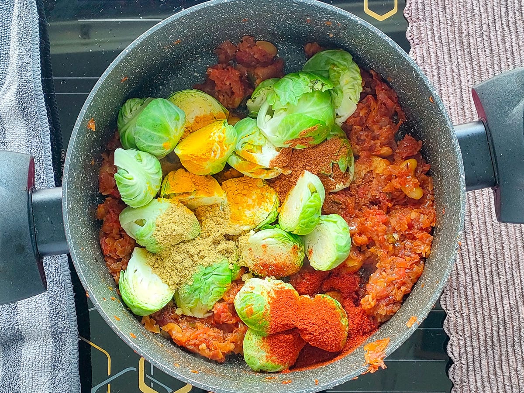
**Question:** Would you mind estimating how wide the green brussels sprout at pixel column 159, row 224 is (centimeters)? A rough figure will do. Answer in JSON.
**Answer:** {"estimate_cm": 3}

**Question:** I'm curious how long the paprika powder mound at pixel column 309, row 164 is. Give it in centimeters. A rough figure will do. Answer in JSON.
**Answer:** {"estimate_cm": 4}

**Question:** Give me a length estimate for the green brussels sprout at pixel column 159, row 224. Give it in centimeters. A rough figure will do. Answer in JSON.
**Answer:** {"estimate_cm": 4}

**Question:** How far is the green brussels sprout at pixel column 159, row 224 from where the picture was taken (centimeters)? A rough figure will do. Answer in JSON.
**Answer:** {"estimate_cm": 38}

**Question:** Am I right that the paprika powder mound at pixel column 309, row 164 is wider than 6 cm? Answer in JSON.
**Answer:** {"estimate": false}

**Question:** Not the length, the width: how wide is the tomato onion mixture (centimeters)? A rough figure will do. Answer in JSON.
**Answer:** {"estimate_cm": 18}

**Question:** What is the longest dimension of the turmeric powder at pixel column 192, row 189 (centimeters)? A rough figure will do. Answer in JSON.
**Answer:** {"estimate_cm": 3}

